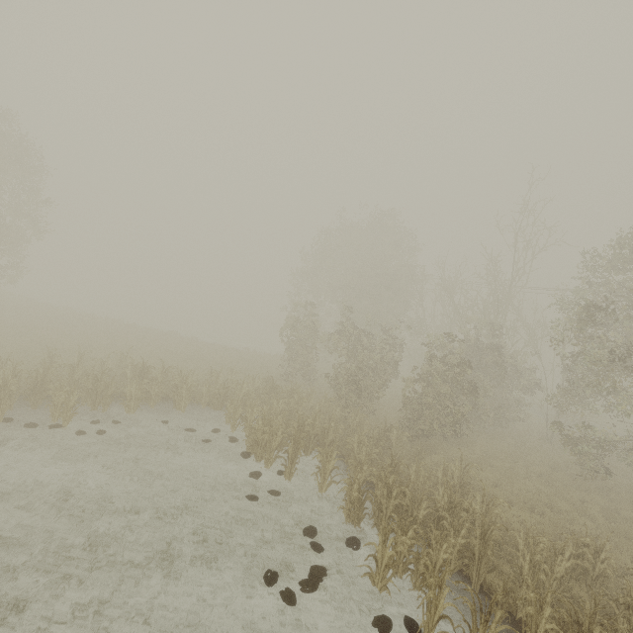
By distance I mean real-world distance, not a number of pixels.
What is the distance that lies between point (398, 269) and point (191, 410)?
23298mm

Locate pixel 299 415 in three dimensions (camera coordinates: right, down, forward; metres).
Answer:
(-0.67, 3.84, 12.22)

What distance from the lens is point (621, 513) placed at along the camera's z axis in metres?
13.0

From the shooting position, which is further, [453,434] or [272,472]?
[453,434]

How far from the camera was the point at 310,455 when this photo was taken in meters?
13.3

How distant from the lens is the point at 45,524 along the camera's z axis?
297 inches

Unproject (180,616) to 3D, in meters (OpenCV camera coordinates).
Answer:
(-2.67, 5.89, 6.21)

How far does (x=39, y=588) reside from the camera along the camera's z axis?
6.14m

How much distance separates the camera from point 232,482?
10.6 m

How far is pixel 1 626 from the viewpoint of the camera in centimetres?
543

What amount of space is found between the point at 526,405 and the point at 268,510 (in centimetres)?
1841

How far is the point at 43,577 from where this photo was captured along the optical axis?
6367mm

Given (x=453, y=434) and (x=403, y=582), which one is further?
(x=453, y=434)

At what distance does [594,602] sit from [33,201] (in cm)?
3463

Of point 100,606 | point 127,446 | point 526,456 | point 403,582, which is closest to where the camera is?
point 100,606

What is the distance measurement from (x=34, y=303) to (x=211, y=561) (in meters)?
35.0

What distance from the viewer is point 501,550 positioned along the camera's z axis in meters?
9.39

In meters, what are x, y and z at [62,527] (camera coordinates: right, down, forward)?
(-6.06, 5.05, 7.56)

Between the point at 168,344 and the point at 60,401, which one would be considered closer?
the point at 60,401

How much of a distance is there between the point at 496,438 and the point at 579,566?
11.4 metres

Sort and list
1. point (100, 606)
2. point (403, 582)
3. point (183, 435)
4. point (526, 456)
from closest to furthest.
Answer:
point (100, 606) → point (403, 582) → point (183, 435) → point (526, 456)

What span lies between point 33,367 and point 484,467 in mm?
21635

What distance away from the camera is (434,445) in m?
15.5
